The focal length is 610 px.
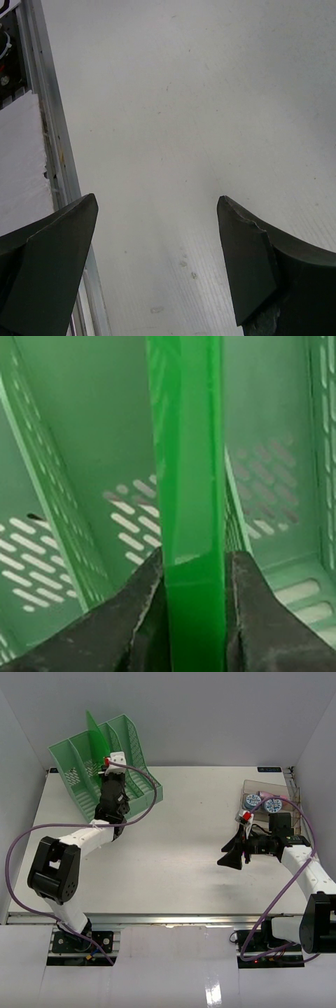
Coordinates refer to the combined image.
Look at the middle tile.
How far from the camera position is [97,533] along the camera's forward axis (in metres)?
0.381

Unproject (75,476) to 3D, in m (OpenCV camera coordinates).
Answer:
(-0.052, -0.016, 0.350)

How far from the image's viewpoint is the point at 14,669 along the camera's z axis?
0.080m

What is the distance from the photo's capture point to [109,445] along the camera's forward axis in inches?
13.55

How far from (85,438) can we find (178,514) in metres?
0.252

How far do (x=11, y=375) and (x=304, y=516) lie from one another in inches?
9.11

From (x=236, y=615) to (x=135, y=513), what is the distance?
28.5 centimetres

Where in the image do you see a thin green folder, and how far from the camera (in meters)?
(183, 397), 0.081 meters

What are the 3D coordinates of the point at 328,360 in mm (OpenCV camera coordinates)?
(86, -77, 317)

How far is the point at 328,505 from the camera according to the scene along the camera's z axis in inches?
15.55

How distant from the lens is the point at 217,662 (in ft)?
0.346

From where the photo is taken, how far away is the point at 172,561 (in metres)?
0.098

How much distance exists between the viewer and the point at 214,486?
0.088 meters

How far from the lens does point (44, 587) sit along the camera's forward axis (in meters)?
0.397

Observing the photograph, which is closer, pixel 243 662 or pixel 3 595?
pixel 243 662

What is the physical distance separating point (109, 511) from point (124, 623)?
278mm

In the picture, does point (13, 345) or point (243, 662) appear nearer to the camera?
point (243, 662)

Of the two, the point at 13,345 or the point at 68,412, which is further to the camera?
the point at 68,412
